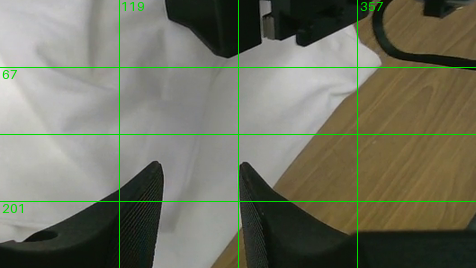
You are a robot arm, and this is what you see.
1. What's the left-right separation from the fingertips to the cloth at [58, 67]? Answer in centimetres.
From here, 7.3 centimeters left.
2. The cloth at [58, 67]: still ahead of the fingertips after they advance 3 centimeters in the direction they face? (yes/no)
yes
